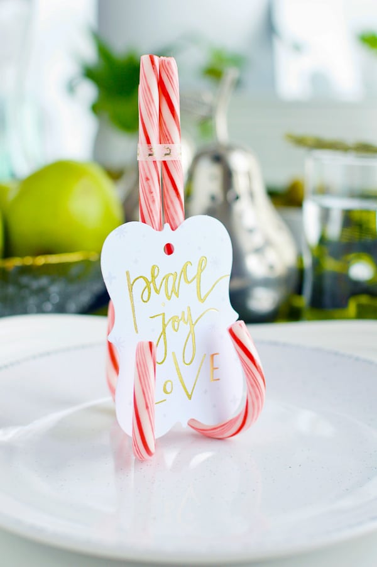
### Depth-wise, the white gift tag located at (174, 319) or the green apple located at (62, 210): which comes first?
white gift tag

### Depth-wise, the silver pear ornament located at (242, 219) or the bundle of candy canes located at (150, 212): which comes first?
bundle of candy canes

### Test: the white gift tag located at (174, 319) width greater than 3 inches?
No

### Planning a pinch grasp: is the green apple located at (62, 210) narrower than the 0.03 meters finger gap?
No

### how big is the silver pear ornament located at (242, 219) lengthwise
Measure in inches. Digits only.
5.3

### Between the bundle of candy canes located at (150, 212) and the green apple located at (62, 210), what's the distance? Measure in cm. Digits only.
17.5

